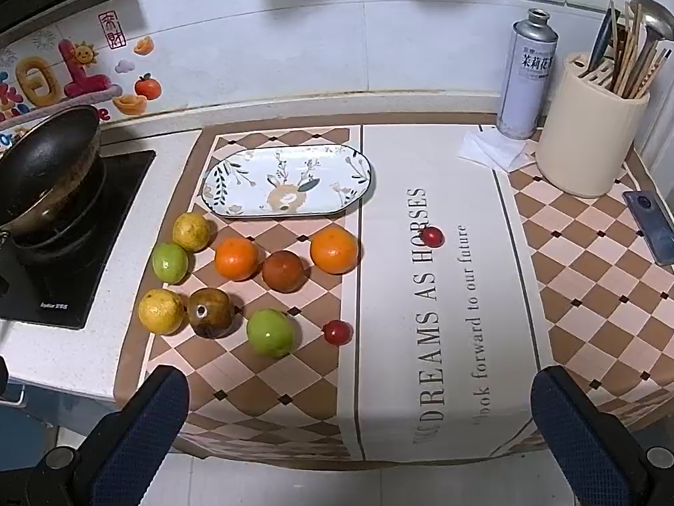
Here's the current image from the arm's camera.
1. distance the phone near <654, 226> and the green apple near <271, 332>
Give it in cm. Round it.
64 centimeters
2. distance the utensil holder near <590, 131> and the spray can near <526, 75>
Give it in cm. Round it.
16 centimeters
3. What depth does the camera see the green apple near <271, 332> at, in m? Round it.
0.47 meters
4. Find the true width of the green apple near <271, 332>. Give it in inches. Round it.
3 inches
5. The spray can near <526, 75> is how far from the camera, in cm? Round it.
61 centimeters
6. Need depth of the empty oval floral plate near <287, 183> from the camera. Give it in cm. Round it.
67 centimeters
